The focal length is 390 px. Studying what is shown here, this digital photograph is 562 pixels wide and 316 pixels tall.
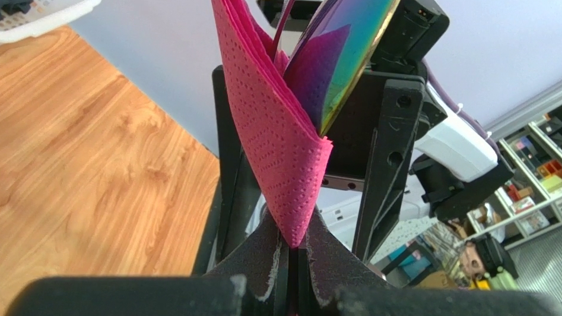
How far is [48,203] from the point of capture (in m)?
0.467

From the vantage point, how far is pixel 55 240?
447 mm

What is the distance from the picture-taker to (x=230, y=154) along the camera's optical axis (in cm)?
23.4

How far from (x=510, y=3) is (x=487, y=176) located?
0.376 metres

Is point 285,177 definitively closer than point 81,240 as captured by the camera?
Yes

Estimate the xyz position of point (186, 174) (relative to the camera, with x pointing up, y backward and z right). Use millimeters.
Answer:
(-30, -705, -170)

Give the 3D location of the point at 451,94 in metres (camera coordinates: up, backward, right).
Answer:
(0.131, -0.778, 0.353)

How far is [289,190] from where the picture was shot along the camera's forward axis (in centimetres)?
9.9

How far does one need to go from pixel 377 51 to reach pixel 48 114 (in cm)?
46.6

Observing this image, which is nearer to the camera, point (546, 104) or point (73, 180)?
point (73, 180)

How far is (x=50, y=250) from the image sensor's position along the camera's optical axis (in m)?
0.437

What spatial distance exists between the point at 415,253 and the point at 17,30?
7.322 ft

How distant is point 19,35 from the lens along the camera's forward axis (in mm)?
431

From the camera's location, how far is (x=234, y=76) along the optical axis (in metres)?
0.104

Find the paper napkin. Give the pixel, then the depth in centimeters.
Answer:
(267,117), 9.8 centimeters

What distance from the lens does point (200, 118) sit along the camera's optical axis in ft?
2.653

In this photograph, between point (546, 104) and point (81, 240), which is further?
point (546, 104)

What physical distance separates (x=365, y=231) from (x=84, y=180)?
1.447 feet
